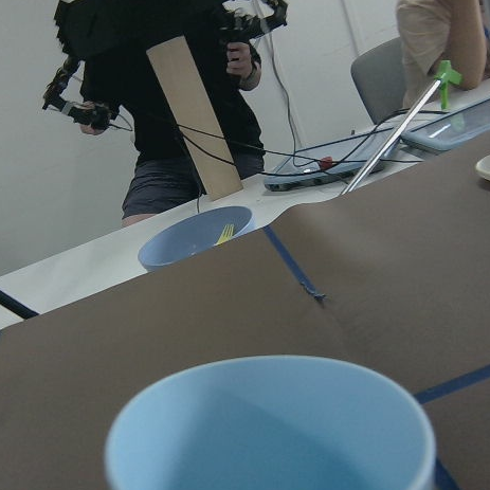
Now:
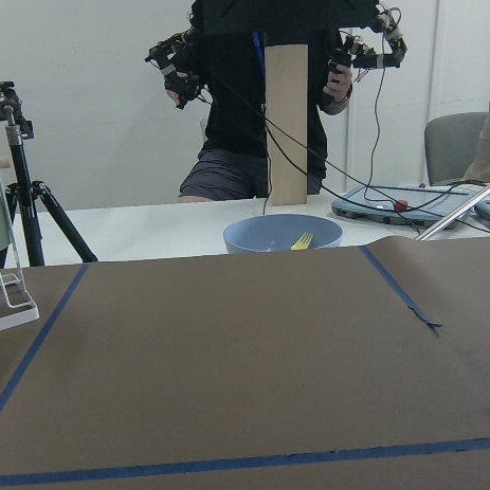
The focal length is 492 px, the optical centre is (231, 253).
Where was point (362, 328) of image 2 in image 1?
[250, 322]
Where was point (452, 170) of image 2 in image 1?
[391, 104]
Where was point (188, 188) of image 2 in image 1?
[128, 209]
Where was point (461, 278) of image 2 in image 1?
[357, 232]
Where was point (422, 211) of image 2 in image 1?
[347, 161]
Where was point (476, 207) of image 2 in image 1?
[403, 139]
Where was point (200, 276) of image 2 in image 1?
[104, 313]
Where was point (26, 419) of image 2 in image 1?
out of view
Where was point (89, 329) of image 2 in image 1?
out of view
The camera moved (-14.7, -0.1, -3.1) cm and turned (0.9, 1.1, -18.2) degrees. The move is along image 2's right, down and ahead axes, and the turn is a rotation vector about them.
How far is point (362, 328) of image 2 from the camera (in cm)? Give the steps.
Same point in image 1: (250, 322)
Lens distortion: small
Corrected for the turn = (250, 322) rotated by (-0.9, -1.1, 18.2) degrees = (217, 331)
Parallax in x = 217 − 362 = -145 px
Pixels from centre = 217 − 231 = -14 px
Depth = (focal length × move right − pixels from centre × move ahead) / parallax = (492 × (-14.7) − (-14) × (-3.1)) / (-145) = (-7232.4 − 43.4) / (-145) = -7275.8 / (-145) = 50.2 cm
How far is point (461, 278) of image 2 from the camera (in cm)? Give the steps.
Same point in image 1: (357, 232)
Lens distortion: small
Corrected for the turn = (357, 232) rotated by (-0.9, -1.1, 18.2) degrees = (346, 278)
Parallax in x = 346 − 461 = -115 px
Pixels from centre = 346 − 231 = 115 px
Depth = (focal length × move right − pixels from centre × move ahead) / parallax = (492 × (-14.7) − 115 × (-3.1)) / (-115) = (-7232.4 − (-356.5)) / (-115) = -6875.9 / (-115) = 59.8 cm
